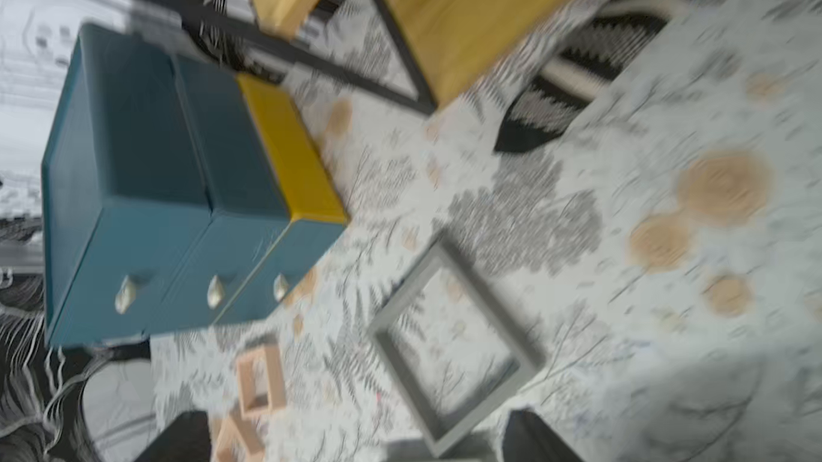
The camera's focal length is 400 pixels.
Would lining up on the grey box at (440, 434) mean heading right? Format: JSON
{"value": true}
Going 6 cm along the direction the fingers point: short of the grey box at (440, 434) still? Format: JSON
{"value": true}
